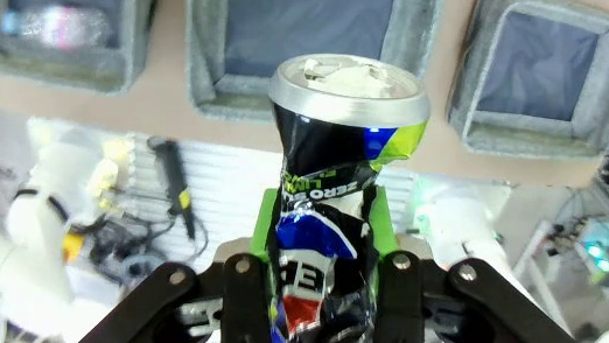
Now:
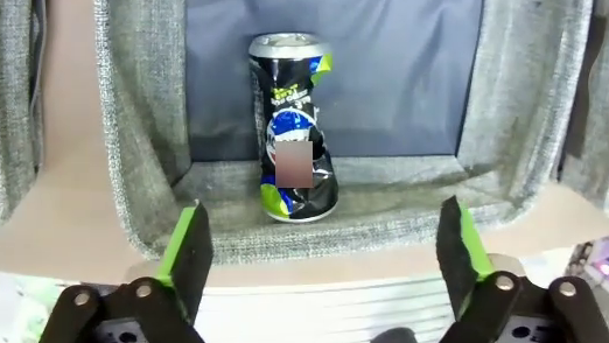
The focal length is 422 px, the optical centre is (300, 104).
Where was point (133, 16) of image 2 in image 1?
[203, 0]
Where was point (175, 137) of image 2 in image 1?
[218, 59]
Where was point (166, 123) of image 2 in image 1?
[214, 51]
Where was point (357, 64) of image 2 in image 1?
[314, 33]
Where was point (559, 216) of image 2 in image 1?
[457, 150]
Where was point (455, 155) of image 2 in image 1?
hidden
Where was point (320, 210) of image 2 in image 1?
hidden
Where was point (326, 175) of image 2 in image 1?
hidden
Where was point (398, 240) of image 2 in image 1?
hidden
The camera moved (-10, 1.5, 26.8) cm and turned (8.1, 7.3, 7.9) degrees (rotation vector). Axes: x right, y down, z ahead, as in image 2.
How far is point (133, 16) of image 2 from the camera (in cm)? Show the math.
Same point in image 1: (203, 0)
Lens distortion: too large to triangulate
Estimated depth: about 23.2 cm
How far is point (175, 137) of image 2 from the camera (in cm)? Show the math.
Same point in image 1: (218, 59)
Lens distortion: small
With the camera's turn undone = (218, 59) rotated by (-8.1, -7.3, -7.9) degrees = (159, 134)
Disparity in x = 159 - 175 = -16 px
Pixels from centre = 159 - 300 = -141 px
Depth = (focal length * move right - pixels from centre * move ahead) / disparity = (422 * (-10) - (-141) * 26.8) / (-16) = (-4220 - (-3778.8)) / (-16) = -441.2 / (-16) = 27.6 cm
